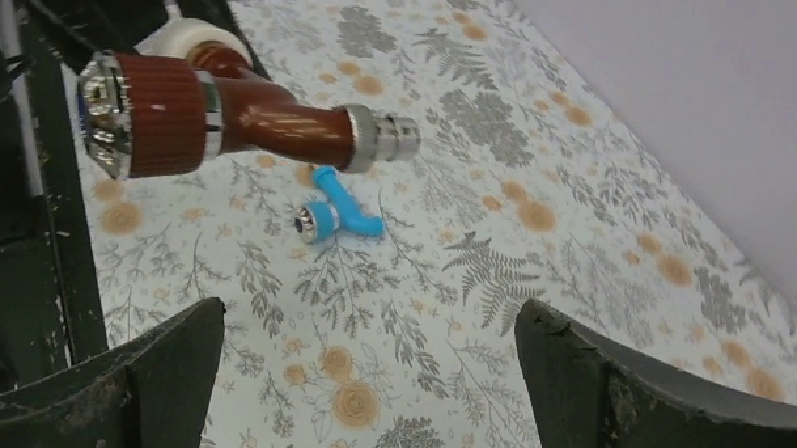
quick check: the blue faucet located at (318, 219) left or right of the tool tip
Easy: left.
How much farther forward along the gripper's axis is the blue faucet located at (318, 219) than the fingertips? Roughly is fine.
Around 10 in forward.
